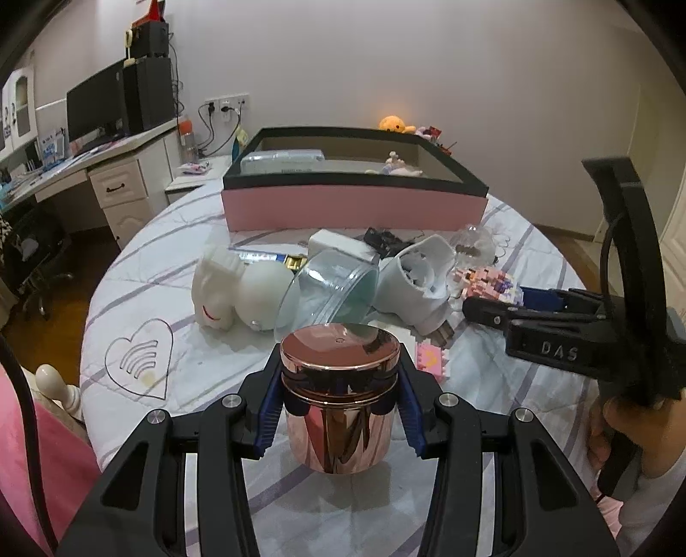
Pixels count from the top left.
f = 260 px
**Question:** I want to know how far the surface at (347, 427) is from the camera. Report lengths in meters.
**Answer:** 0.082

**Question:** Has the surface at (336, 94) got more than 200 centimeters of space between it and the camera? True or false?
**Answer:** False

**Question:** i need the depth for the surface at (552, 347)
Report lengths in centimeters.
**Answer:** 9.0

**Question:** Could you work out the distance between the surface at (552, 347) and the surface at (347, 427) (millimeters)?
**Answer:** 99

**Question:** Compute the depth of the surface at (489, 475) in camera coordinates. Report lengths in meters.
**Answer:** 0.095

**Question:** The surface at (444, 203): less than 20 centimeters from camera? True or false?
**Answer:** False

